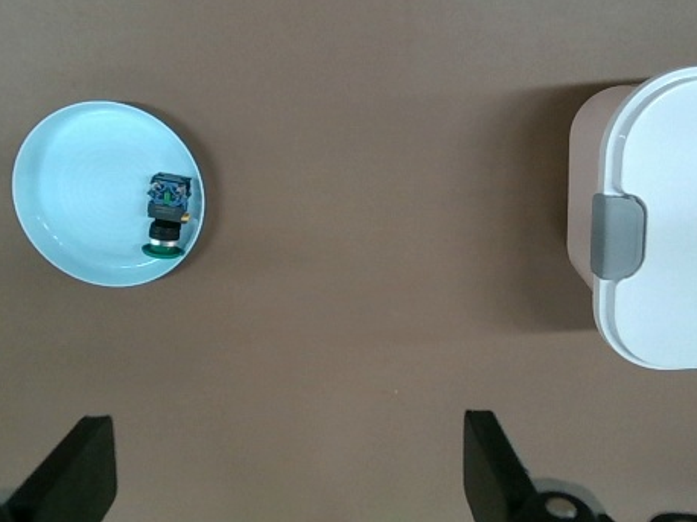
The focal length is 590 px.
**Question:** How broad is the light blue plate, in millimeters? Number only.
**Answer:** 183

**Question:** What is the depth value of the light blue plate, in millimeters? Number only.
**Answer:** 573

